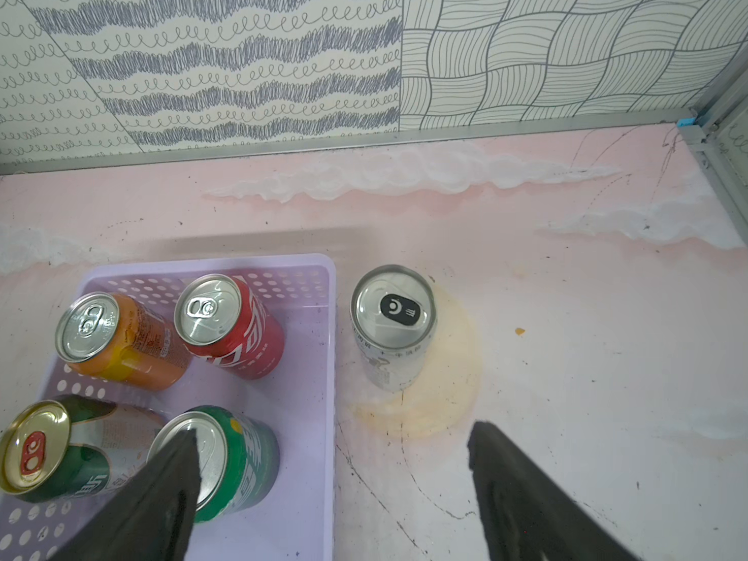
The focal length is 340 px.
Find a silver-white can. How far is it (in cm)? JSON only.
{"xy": [392, 301], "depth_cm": 21.6}
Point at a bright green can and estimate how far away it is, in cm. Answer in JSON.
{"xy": [74, 445], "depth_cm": 23.8}
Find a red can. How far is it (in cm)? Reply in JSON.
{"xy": [226, 327], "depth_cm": 25.8}
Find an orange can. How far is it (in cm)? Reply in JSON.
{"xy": [118, 341], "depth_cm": 27.1}
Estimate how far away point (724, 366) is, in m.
0.30
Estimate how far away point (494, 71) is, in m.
0.42
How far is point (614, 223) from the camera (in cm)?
37.3
